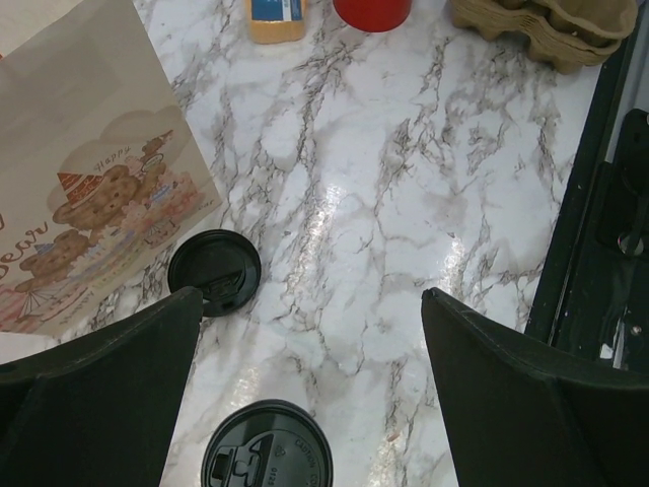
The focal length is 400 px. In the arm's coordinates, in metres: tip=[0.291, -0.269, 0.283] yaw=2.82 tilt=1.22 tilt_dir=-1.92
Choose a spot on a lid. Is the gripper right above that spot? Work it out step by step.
Lid: at (269, 445)
Going straight down, the gripper lands at: (304, 355)
Offset right in the picture ≈ -0.024 m
Offset up in the picture ≈ -0.068 m
Picture right, in the arm's axes = (cos(yaw), sin(yaw)) = (cos(2.82), sin(2.82)) = (-0.949, 0.316)
Picture up, in the arm's axes = (-sin(yaw), cos(yaw)) = (-0.316, -0.949)
Move = offset right * picture right + offset up * picture up = -0.024 * (-0.949, 0.316) + (-0.068) * (-0.316, -0.949) = (0.044, 0.057) m
Goal = tip + move = (0.291, -0.269) + (0.044, 0.057) = (0.335, -0.212) m
Distance to move = sqrt(0.044^2 + 0.057^2) = 0.072 m
Lined up (within 0.02 m)? 0.072 >= 0.02, so no
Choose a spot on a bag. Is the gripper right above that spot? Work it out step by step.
Bag: at (106, 180)
Going straight down, the gripper lands at: (304, 355)
Offset right in the picture ≈ -0.136 m
Offset up in the picture ≈ 0.101 m
Picture right, in the arm's axes = (cos(yaw), sin(yaw)) = (cos(2.82), sin(2.82)) = (-0.949, 0.316)
Picture up, in the arm's axes = (-sin(yaw), cos(yaw)) = (-0.316, -0.949)
Move = offset right * picture right + offset up * picture up = -0.136 * (-0.949, 0.316) + 0.101 * (-0.316, -0.949) = (0.097, -0.139) m
Goal = tip + move = (0.291, -0.269) + (0.097, -0.139) = (0.388, -0.408) m
Distance to move = sqrt(0.097^2 + (-0.139)^2) = 0.169 m
Lined up (within 0.02 m)? 0.169 >= 0.02, so no
